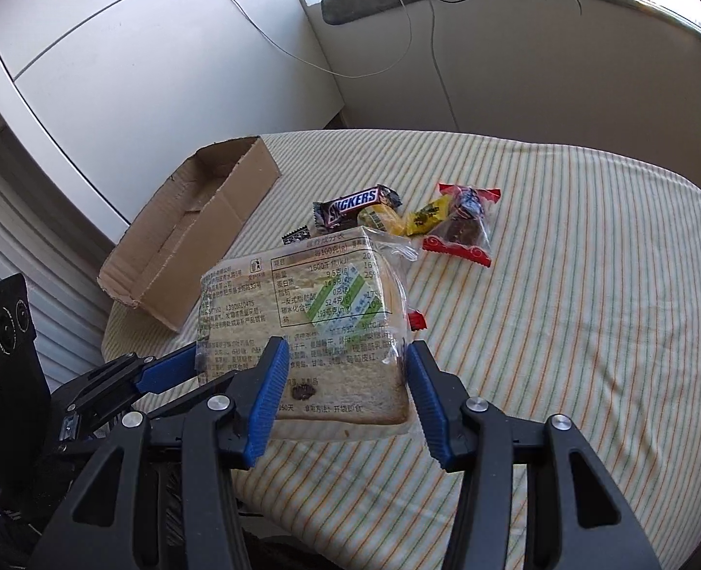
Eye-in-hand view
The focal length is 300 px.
Operator: am i right that the red-edged packet at <463, 229> is further from camera than pixel <230, 101>
(Y/N)
Robot: N
Operator: At what distance from the camera does pixel <349, 73> appear? I need it in millimetres. A rough figure will do.
Robot: 620 mm
Operator: How far is pixel <122, 126> from where the picture was taken? I need it in millimetres. A rough figure will do.
Robot: 301 mm
Operator: Pixel <179, 383> — depth? I need it in millimetres. A rough figure will do.
Robot: 145 mm
Operator: How far away from the viewer does pixel <390, 292> sit? I need it in millimetres. A rough figure will do.
Robot: 117 mm
